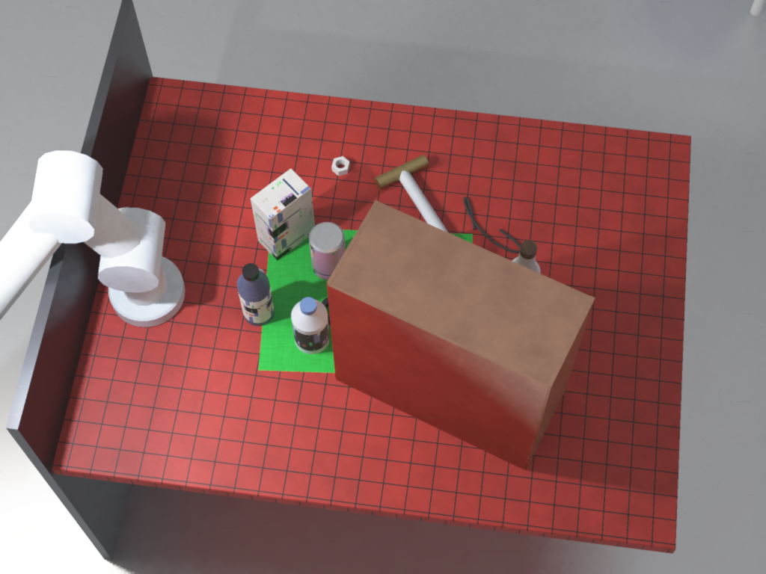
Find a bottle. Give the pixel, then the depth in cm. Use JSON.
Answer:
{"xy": [310, 326], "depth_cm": 241.5}

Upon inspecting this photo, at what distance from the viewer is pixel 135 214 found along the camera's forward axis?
7.804 feet

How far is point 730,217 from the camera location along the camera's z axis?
333.8cm

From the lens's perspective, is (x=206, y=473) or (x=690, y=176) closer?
(x=206, y=473)

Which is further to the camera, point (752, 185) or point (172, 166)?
point (752, 185)

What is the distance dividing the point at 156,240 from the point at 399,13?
1466mm

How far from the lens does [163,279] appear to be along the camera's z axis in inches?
98.46

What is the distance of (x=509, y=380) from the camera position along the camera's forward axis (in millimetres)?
2102

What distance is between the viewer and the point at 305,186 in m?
2.479

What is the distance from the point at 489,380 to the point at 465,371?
0.043 metres

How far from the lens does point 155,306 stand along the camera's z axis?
2.520 m

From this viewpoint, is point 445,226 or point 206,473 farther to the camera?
point 445,226

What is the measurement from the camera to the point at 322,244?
2478 millimetres

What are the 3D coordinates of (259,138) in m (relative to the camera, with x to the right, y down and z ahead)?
(-0.252, -0.302, 2.724)

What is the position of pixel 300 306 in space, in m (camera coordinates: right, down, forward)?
(-0.148, 0.034, 2.394)

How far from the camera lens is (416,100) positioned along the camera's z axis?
11.461 feet

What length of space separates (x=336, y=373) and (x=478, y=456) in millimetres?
300

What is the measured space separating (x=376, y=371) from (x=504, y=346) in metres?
0.340
